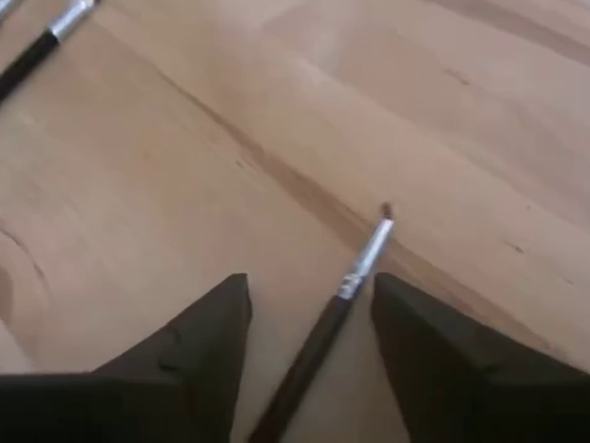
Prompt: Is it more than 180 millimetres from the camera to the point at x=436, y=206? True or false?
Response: false

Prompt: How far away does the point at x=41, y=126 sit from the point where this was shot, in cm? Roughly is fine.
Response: roughly 12 centimetres

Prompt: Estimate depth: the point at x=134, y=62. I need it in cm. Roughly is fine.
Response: roughly 14 centimetres

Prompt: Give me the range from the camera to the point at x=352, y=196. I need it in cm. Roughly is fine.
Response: roughly 12 centimetres

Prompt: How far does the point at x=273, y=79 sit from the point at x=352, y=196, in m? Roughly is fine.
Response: roughly 0.05 metres

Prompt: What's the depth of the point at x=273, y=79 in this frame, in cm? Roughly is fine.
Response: roughly 14 centimetres

